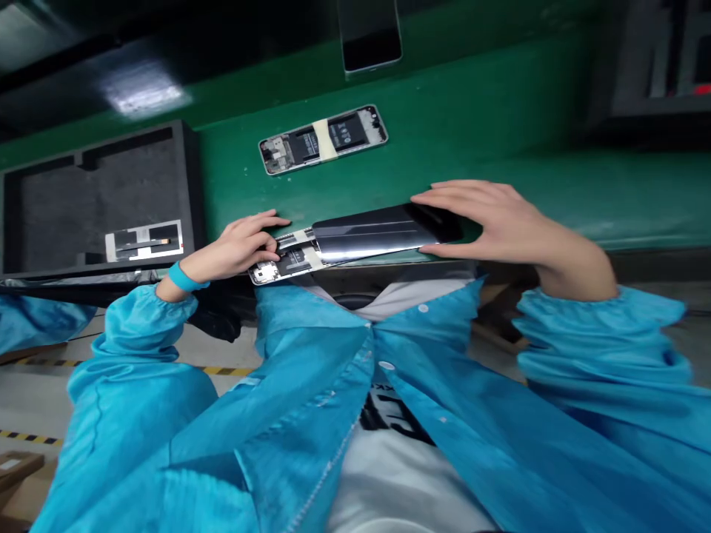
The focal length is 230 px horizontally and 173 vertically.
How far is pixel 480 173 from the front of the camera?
0.340 meters

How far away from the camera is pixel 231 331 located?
0.502m

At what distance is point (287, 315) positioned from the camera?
505 millimetres

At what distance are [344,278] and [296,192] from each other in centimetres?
74.0

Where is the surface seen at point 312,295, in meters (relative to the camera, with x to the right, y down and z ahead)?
(-0.094, 0.087, 0.513)

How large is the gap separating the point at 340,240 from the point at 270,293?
897mm

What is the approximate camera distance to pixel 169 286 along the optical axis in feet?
0.757

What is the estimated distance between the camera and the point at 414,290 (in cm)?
57.8

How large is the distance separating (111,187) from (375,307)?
2.003 feet

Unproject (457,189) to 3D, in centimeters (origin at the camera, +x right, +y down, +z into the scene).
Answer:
(10.6, -11.4, 30.4)

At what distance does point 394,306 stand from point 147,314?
44.9cm

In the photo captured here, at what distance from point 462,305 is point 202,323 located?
1.760 ft

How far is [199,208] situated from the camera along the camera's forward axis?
0.992ft

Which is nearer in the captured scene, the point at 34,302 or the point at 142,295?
the point at 142,295

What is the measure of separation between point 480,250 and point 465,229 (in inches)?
2.02

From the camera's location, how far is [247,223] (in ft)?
0.895

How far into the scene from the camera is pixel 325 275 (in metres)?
1.019

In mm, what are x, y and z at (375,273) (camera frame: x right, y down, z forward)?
(71, 36, 1040)

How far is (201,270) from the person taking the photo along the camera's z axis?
9.11 inches

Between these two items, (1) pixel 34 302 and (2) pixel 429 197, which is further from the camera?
(1) pixel 34 302
